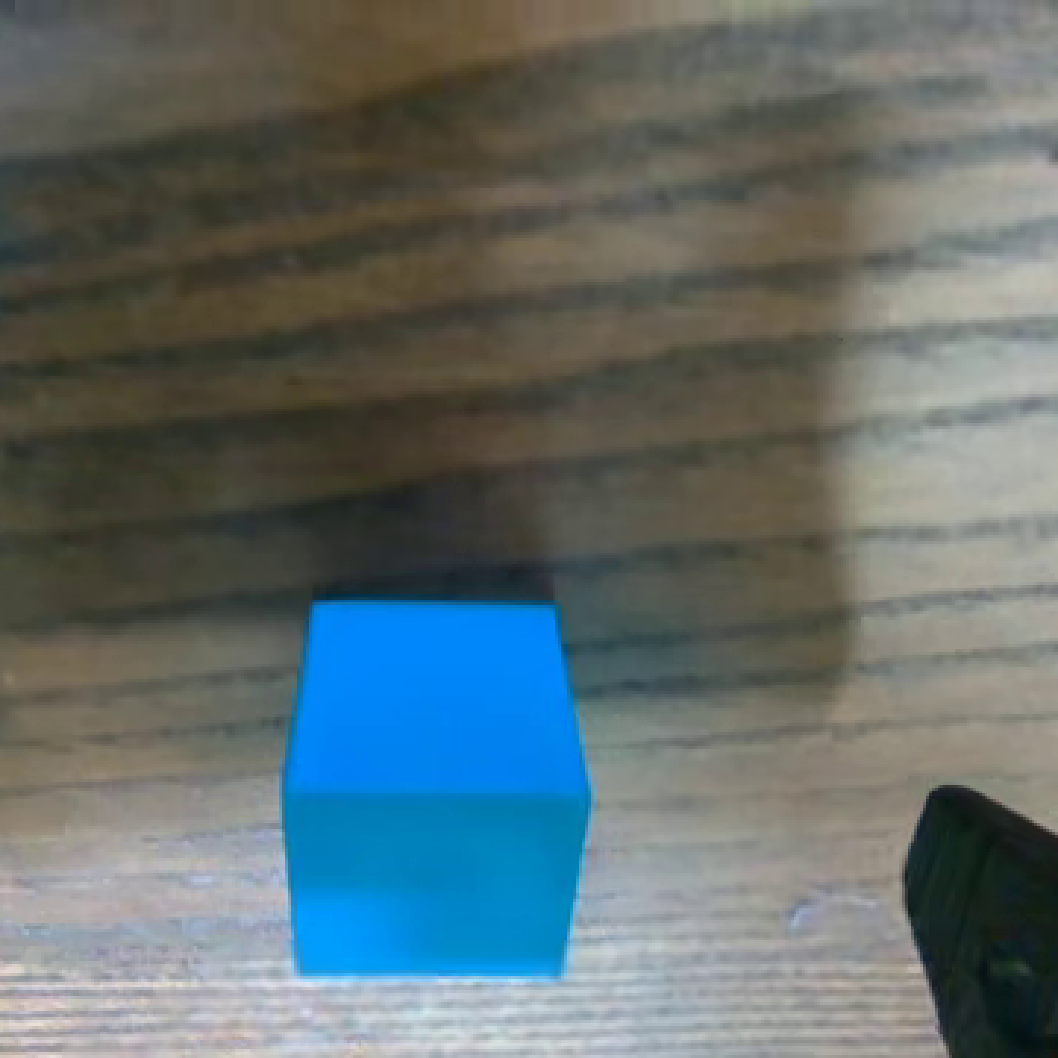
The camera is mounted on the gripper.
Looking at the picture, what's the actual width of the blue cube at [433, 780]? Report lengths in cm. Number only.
2.5

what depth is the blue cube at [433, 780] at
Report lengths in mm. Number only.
80

